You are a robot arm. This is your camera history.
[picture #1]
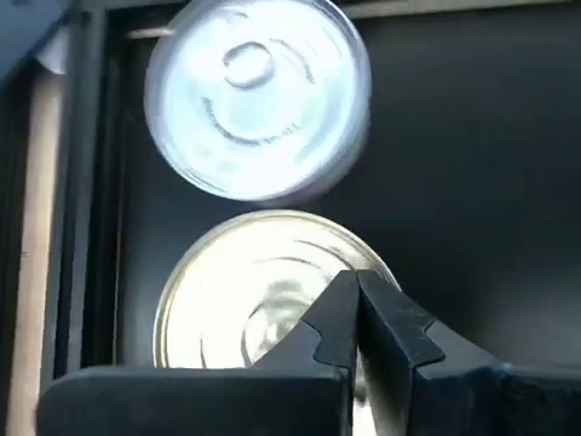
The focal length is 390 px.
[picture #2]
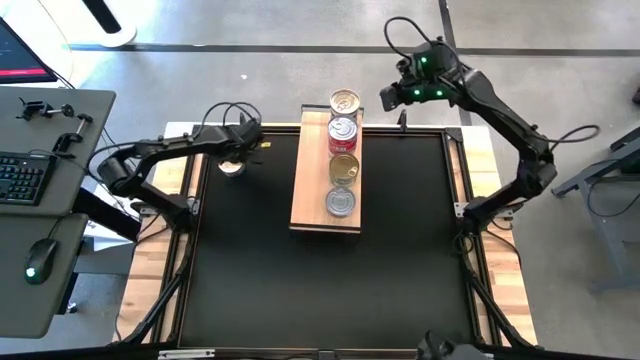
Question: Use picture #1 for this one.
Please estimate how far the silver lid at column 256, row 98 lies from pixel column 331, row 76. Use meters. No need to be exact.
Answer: About 0.03 meters, straight-line.

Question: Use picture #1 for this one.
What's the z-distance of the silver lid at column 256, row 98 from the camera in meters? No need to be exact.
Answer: Its depth is about 0.14 meters.

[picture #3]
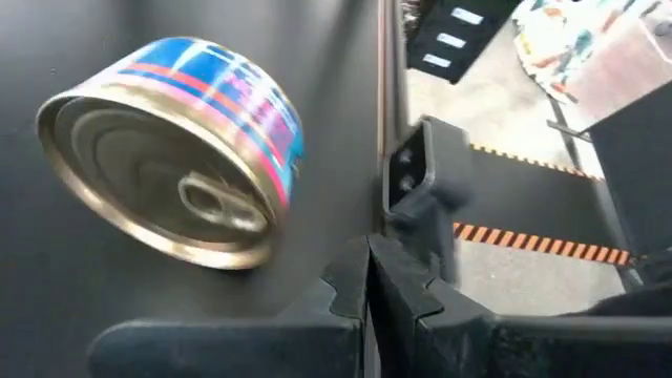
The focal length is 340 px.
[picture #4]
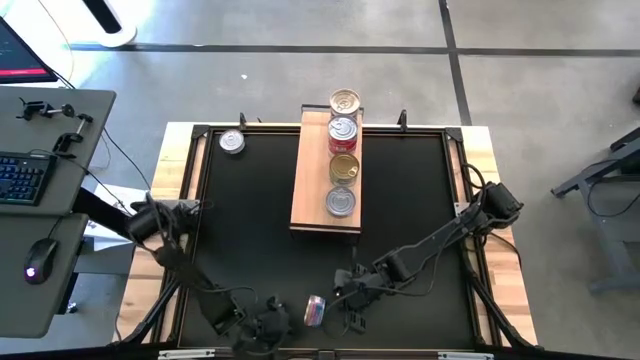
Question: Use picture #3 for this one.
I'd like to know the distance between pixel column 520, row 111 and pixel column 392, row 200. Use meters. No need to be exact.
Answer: Roughly 2.08 meters in a straight line.

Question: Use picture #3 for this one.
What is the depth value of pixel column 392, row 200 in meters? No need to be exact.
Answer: Depth: 0.19 meters.

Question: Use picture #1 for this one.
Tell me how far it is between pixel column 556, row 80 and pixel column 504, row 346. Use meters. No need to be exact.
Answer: Estimated: 0.10 meters.

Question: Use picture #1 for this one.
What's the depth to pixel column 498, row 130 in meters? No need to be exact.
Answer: That's 0.15 meters.

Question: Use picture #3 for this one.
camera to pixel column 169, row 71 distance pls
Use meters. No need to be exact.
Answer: 0.10 meters or so.

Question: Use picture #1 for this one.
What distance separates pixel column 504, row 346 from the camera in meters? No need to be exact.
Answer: Looks like 0.14 meters.

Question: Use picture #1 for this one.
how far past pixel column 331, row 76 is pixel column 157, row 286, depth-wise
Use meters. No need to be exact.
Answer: 0.04 meters farther.

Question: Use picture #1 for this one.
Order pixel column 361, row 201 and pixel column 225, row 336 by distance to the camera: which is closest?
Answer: Going with pixel column 225, row 336.

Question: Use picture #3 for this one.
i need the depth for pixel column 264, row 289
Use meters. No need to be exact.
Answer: Somewhere near 0.16 meters.

